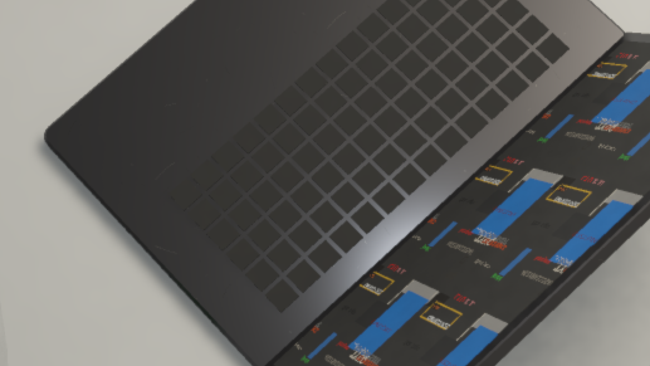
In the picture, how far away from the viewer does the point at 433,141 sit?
1096mm

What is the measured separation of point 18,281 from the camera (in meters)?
1.093

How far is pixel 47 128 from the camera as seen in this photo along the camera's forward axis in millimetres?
1113

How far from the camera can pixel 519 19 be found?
1118 mm

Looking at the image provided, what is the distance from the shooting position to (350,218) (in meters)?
1.083

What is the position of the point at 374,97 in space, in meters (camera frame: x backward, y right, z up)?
(-1.106, 0.033, 0.057)

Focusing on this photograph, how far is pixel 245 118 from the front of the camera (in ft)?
3.633

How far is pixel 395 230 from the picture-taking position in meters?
1.079

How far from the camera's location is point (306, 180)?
1.092m

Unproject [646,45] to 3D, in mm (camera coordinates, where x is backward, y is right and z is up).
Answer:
(-1071, 208, 89)

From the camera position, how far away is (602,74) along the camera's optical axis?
3.541 ft
